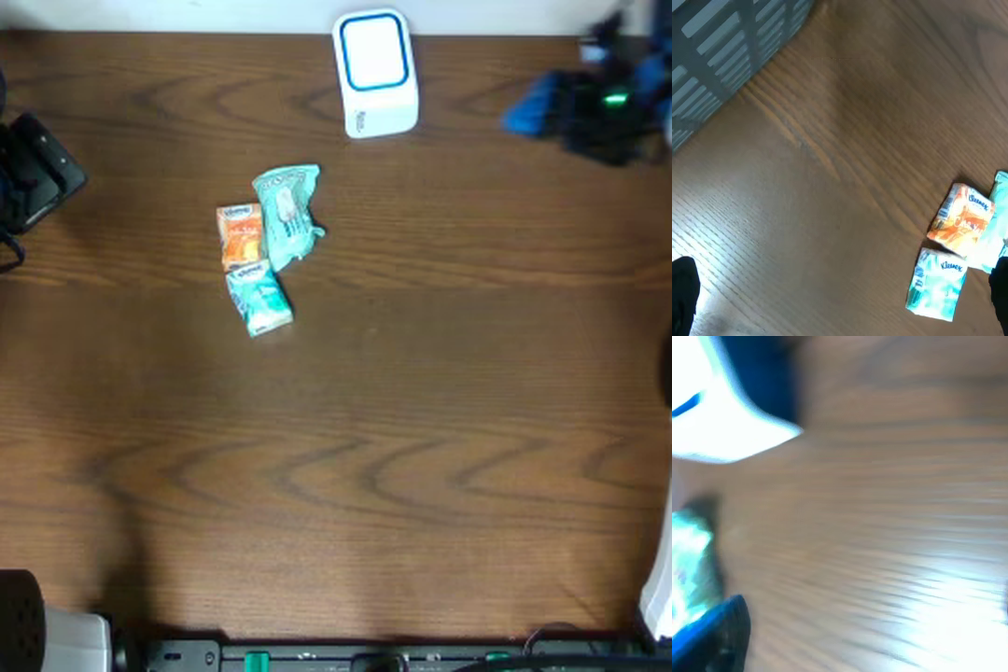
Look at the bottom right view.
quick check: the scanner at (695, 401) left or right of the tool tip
left
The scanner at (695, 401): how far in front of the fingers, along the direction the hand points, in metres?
0.118 m
